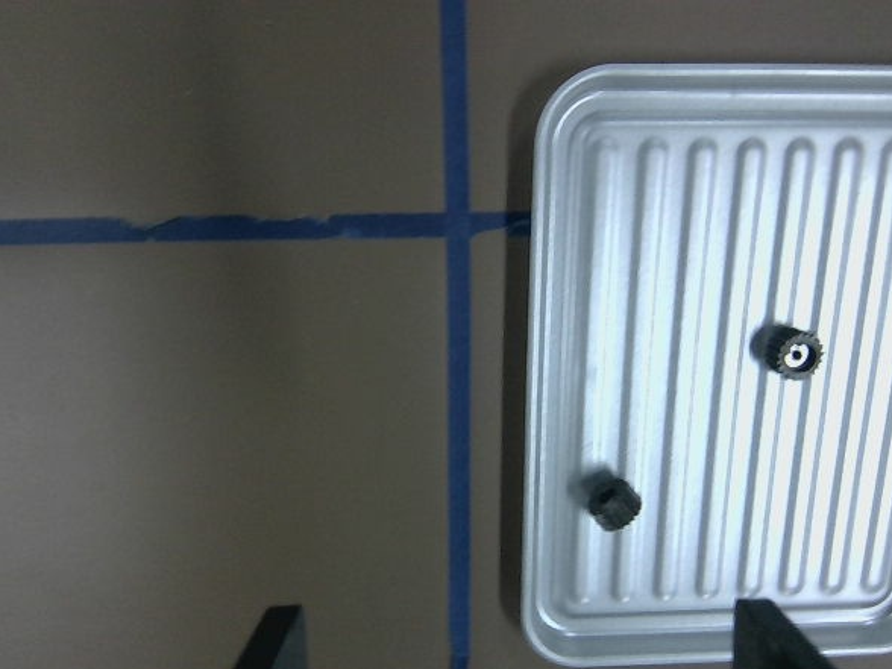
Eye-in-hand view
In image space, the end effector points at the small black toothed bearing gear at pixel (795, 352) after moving up.
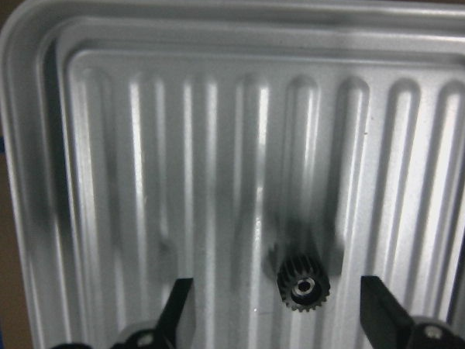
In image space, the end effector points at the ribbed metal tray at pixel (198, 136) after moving up.
